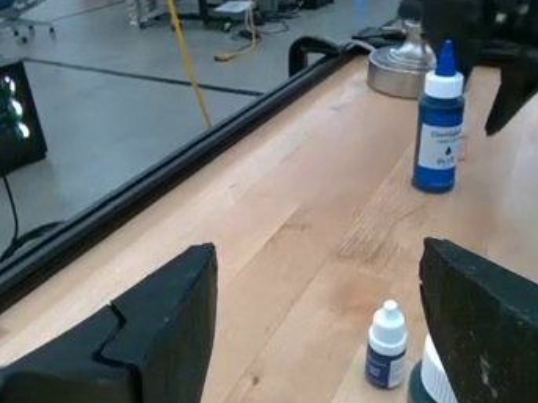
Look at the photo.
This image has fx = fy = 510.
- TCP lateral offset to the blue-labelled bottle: 0.12 meters right.
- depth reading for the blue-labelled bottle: 0.39 meters.
